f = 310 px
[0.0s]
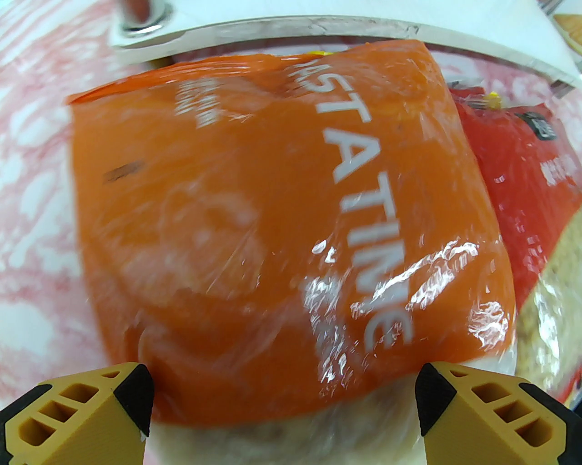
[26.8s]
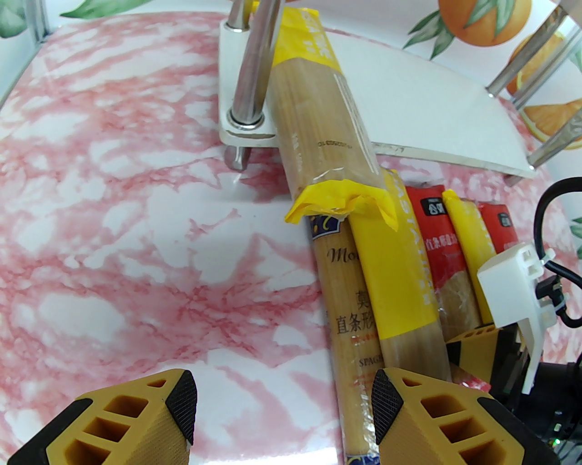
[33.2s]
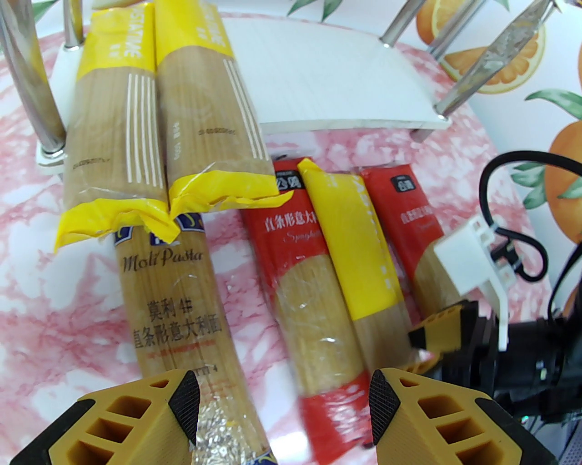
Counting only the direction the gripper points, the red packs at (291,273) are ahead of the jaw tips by 0.145 metres.
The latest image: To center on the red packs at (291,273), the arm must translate right.
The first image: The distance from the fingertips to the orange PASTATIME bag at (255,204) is 0.054 metres.
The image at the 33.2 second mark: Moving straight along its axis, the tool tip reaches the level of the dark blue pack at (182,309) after 0.106 metres.
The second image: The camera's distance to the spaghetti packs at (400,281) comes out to 0.231 metres.
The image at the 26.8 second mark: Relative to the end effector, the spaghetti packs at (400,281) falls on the right.
